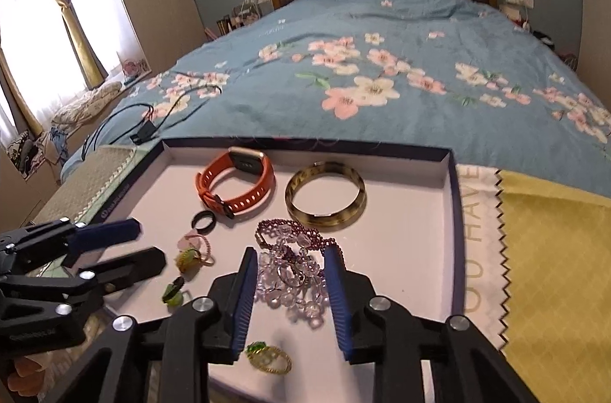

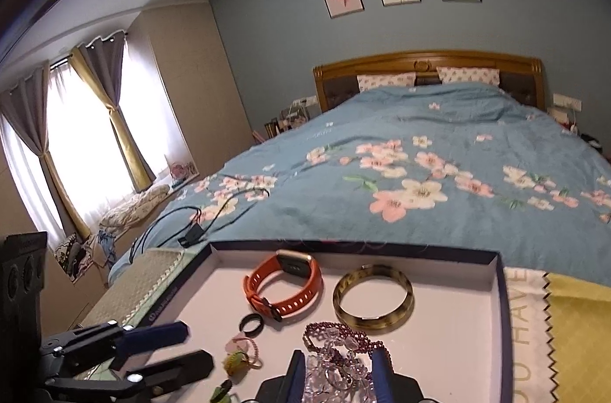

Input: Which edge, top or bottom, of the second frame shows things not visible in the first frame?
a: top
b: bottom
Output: a
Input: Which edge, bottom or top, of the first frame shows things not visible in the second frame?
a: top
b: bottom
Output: b
